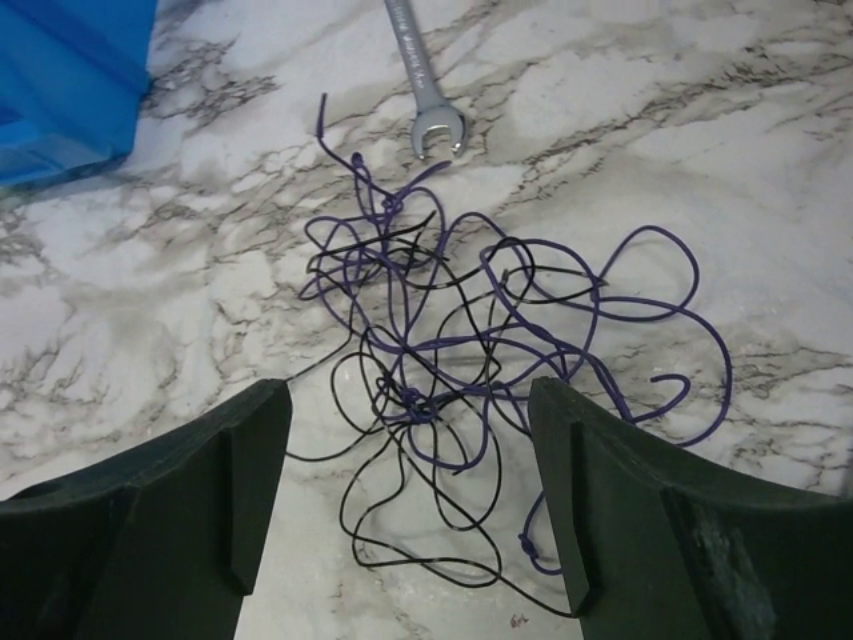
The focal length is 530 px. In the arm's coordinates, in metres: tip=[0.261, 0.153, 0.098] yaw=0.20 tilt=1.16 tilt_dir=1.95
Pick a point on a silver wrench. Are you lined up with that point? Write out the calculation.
Silver wrench: at (436, 114)
Spot straight below the gripper: (488, 414)
Offset right in the picture ≈ -0.017 m
Offset up in the picture ≈ 0.145 m
Picture right, in the arm's axes = (cos(yaw), sin(yaw)) = (cos(0.20), sin(0.20)) = (0.980, 0.199)
Picture up, in the arm's axes = (-sin(yaw), cos(yaw)) = (-0.199, 0.980)
Move = offset right * picture right + offset up * picture up = -0.017 * (0.980, 0.199) + 0.145 * (-0.199, 0.980) = (-0.046, 0.139) m
Goal = tip + move = (0.261, 0.153) + (-0.046, 0.139) = (0.215, 0.292) m
Length of the move = sqrt((-0.046)^2 + 0.139^2) = 0.146 m
Lined up (within 0.02 m)? 0.146 >= 0.02, so no
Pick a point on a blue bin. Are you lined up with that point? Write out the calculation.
Blue bin: at (72, 54)
Spot straight below the gripper: (488, 414)
Offset right in the picture ≈ -0.224 m
Offset up in the picture ≈ 0.211 m
Picture right, in the arm's axes = (cos(yaw), sin(yaw)) = (cos(0.20), sin(0.20)) = (0.980, 0.199)
Picture up, in the arm's axes = (-sin(yaw), cos(yaw)) = (-0.199, 0.980)
Move = offset right * picture right + offset up * picture up = -0.224 * (0.980, 0.199) + 0.211 * (-0.199, 0.980) = (-0.262, 0.162) m
Goal = tip + move = (0.261, 0.153) + (-0.262, 0.162) = (-0.001, 0.315) m
Length of the move = sqrt((-0.262)^2 + 0.162^2) = 0.308 m
Lined up (within 0.02 m)? 0.308 >= 0.02, so no
